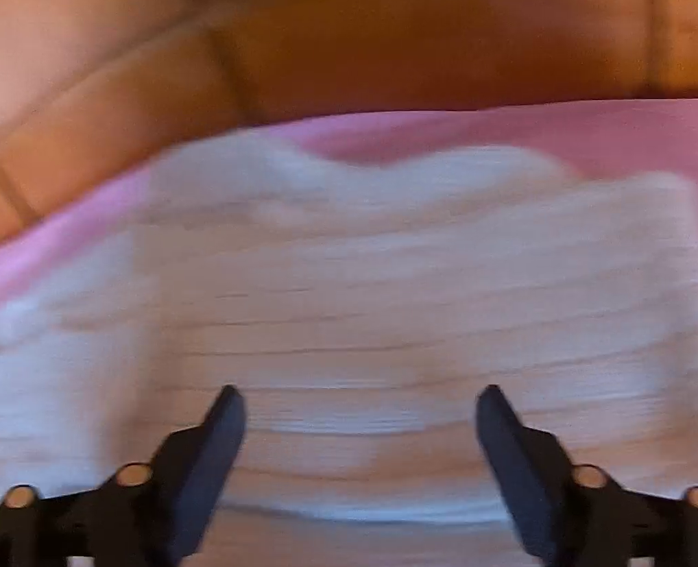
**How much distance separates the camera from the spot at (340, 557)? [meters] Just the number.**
0.116

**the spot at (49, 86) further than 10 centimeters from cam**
yes

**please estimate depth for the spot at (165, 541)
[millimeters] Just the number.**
62

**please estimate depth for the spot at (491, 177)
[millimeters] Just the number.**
194

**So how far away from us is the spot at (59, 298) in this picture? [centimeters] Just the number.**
26.1

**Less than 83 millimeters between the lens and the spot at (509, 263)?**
no

